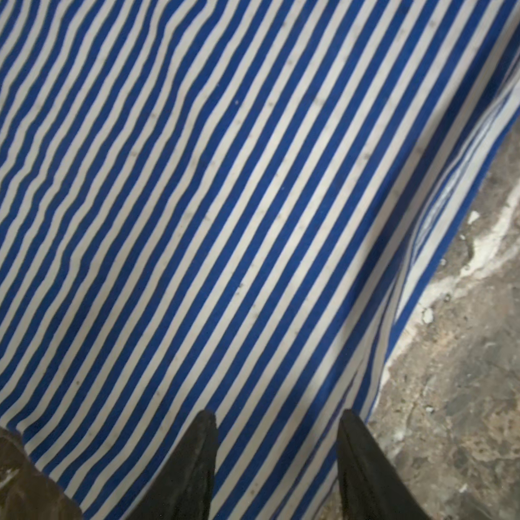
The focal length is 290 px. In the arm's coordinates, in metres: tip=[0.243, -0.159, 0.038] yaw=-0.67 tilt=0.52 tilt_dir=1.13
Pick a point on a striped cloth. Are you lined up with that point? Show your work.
Striped cloth: at (169, 192)
Where the gripper would land: (286, 387)
Gap right in the image ≈ -0.053 m
Gap up in the image ≈ 0.079 m
Image right, in the arm's axes = (cos(yaw), sin(yaw)) = (cos(-0.67), sin(-0.67)) = (0.784, -0.621)
Image up, in the arm's axes = (-sin(yaw), cos(yaw)) = (0.621, 0.784)
Move = gap right · image right + gap up · image up = -0.053 · (0.784, -0.621) + 0.079 · (0.621, 0.784) = (0.008, 0.095) m
Target = tip + move = (0.243, -0.159) + (0.008, 0.095) = (0.251, -0.064) m
Distance to move = √(0.008² + 0.095²) = 0.095 m
Lined up (within 0.02 m)? 0.095 ≥ 0.02, so no
